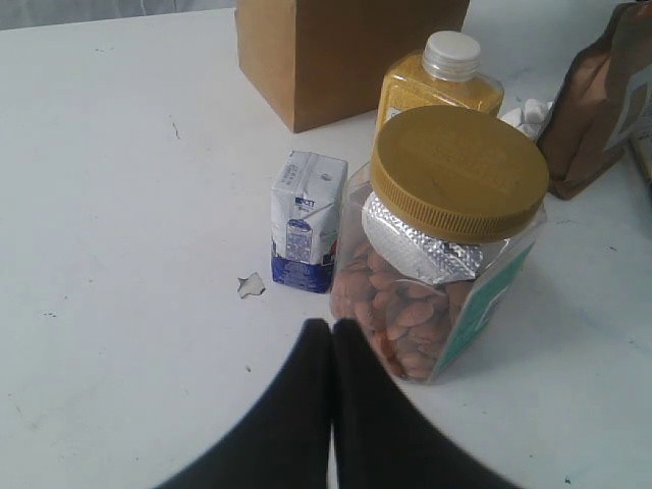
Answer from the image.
Please report the distance between the lens and the surface at x=578, y=285.
1: 0.20 m 2: 0.41 m 3: 0.59 m 4: 0.29 m
Answer: 2
Please report the distance between the lens and the surface at x=79, y=327.
1: 0.35 m 2: 0.17 m
Answer: 1
Please report the distance between the lens and the surface at x=241, y=460.
1: 0.12 m 2: 0.06 m
Answer: 2
Please report the distance between the lens and the surface at x=208, y=131.
1: 0.51 m 2: 0.23 m 3: 0.35 m 4: 0.76 m
Answer: 1
Please report the distance between the lens and the surface at x=242, y=57.
1: 0.38 m 2: 0.57 m
Answer: 2
